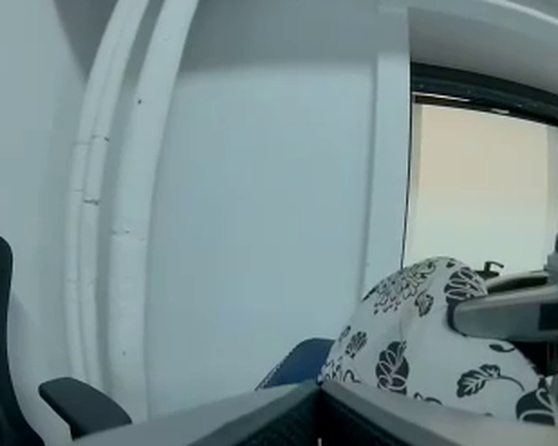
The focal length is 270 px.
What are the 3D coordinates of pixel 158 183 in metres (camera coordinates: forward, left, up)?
(0.837, 0.381, 0.127)

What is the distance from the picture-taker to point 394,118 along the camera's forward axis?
0.683 m

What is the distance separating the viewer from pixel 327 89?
0.740 metres

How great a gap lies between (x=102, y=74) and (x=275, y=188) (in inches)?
22.54

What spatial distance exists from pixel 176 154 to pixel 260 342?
62.0cm

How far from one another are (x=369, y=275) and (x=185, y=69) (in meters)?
0.871

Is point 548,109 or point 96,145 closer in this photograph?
point 96,145

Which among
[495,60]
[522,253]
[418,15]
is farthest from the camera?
[522,253]

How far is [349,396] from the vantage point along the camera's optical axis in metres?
0.090

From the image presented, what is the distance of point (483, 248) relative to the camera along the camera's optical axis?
911mm

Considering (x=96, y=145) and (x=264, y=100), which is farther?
(x=264, y=100)

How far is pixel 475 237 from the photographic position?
3.020ft

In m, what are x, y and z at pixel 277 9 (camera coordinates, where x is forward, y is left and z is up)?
(0.794, 0.022, 0.709)

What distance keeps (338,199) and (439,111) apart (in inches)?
27.18

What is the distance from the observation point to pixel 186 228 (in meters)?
0.805

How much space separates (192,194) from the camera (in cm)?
80.8

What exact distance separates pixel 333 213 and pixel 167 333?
24.78 inches

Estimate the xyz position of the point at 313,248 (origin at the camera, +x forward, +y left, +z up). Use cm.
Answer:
(72.1, -9.1, -6.7)

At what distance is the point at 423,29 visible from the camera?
761 millimetres

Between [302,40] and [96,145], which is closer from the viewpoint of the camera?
[96,145]

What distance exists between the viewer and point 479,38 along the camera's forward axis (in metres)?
0.710

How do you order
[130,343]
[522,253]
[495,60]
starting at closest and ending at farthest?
[130,343] < [495,60] < [522,253]

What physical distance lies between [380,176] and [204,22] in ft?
2.638
